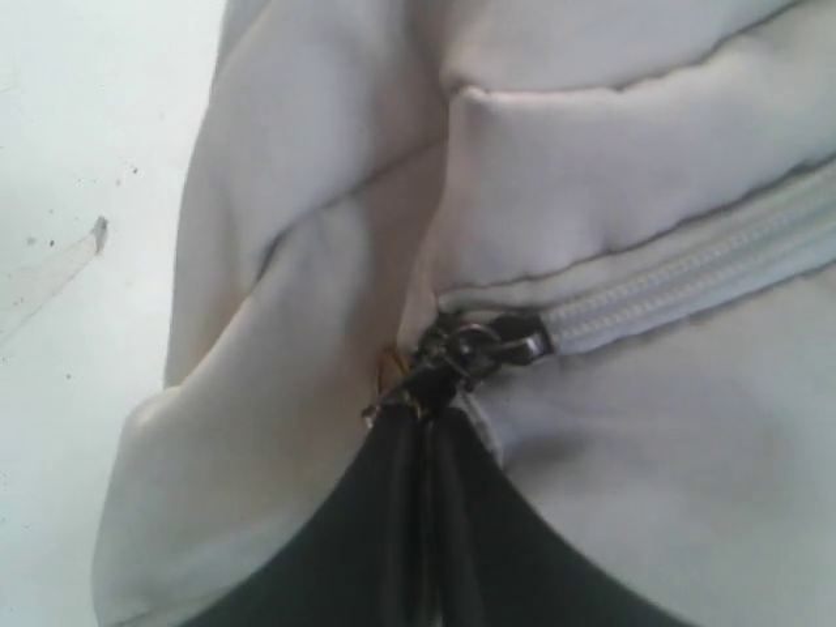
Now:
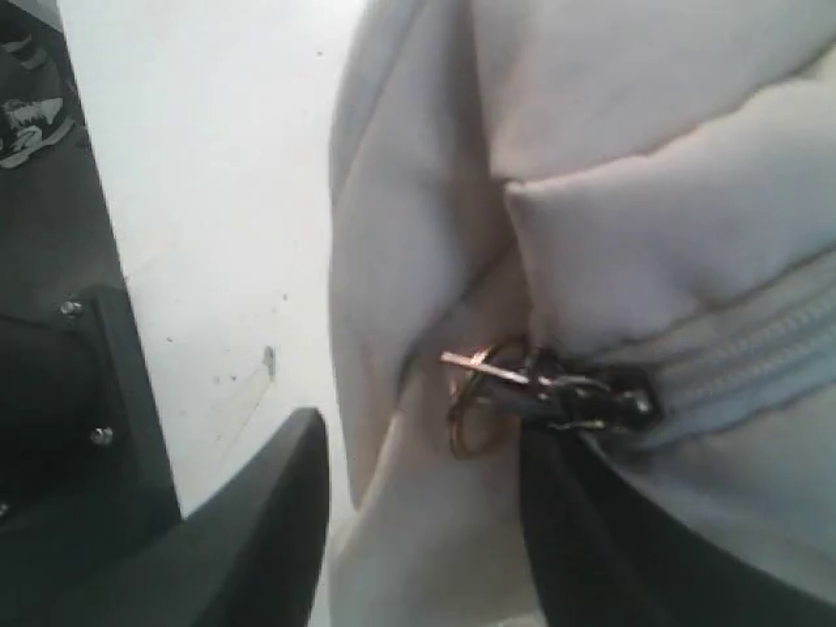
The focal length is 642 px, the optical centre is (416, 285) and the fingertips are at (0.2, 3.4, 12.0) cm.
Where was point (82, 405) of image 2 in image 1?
out of view
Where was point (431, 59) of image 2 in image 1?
out of view
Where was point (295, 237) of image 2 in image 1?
[161, 110]
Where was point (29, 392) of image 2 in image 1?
out of view
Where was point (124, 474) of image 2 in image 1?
out of view
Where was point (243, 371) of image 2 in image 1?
[65, 237]
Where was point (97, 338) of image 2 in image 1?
out of view
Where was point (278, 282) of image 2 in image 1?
[130, 155]
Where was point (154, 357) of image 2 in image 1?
out of view
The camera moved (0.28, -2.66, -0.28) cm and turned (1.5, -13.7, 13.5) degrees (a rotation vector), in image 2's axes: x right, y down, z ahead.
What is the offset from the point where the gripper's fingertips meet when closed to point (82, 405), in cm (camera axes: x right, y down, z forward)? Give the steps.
Same point in image 1: out of view, so can't triangulate
Depth ~ 31.2 cm
Right of the camera ~ -16.0 cm
Down from the camera ~ 5.7 cm
From the fingertips = (right, down, depth) - fingertips = (-16.0, 5.7, 31.2) - (0.2, 3.4, 12.0) = (-16.2, 2.3, 19.2) cm
Between the fingers? no
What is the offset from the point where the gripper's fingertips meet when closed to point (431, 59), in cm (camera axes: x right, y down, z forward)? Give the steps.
Same point in image 1: out of view, so can't triangulate
Depth ~ 11.7 cm
Right of the camera = (x - centre x) * depth / focal length = (431 - 416) * 11.7 / 642 = 0.3 cm
Down from the camera = (y - centre y) * depth / focal length = (59 - 285) * 11.7 / 642 = -4.1 cm
From the fingertips = (right, down, depth) - fingertips = (0.3, -4.1, 11.7) - (0.2, 3.4, 12.0) = (0.1, -7.5, -0.3) cm
Between the fingers? no
